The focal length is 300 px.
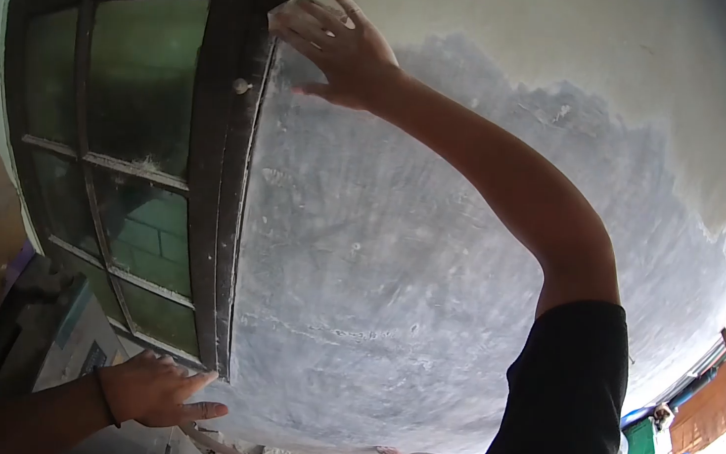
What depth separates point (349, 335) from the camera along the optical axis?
2.175ft

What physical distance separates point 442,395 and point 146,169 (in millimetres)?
1003

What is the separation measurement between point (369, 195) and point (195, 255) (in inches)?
15.18

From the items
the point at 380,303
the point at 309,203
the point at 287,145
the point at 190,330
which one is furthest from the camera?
the point at 190,330

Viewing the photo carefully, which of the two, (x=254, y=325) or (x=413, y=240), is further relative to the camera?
(x=254, y=325)

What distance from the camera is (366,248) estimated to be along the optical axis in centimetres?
51.3

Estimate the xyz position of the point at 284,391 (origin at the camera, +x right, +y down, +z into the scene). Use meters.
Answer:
(-0.258, 0.554, 0.893)

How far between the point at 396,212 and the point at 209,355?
2.498ft

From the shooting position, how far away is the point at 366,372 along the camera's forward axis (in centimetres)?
75.9

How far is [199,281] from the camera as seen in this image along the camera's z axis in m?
0.604

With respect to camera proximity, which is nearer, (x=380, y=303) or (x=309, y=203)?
(x=309, y=203)

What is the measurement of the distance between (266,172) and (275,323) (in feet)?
1.252

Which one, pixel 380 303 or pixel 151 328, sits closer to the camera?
pixel 380 303

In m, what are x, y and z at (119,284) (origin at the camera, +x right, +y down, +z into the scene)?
(-0.700, 0.153, 0.659)

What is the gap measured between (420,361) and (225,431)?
1465 millimetres

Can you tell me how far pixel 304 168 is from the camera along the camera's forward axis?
0.436 m

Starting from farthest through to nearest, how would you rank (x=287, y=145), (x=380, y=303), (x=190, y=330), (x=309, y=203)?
1. (x=190, y=330)
2. (x=380, y=303)
3. (x=309, y=203)
4. (x=287, y=145)

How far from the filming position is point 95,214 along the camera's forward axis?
1.689ft

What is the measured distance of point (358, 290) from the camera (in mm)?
573

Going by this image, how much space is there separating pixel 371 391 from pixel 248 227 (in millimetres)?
645

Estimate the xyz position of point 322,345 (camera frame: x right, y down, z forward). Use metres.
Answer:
(-0.097, 0.290, 0.700)

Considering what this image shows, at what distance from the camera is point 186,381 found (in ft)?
0.886

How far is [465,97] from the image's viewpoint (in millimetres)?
358
